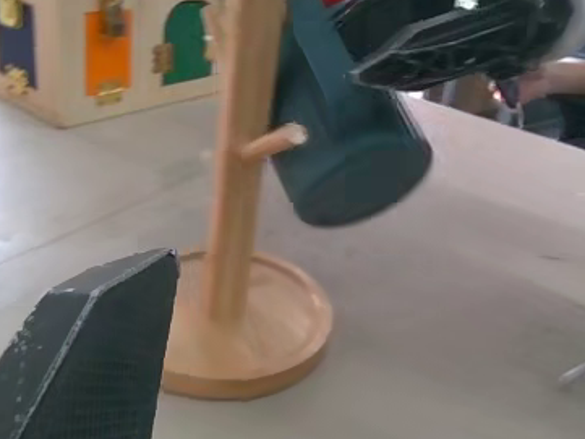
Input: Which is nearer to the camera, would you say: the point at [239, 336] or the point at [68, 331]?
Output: the point at [68, 331]
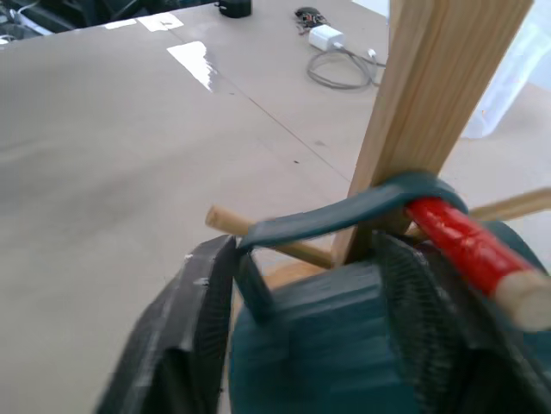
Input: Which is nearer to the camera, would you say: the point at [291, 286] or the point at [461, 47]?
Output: the point at [461, 47]
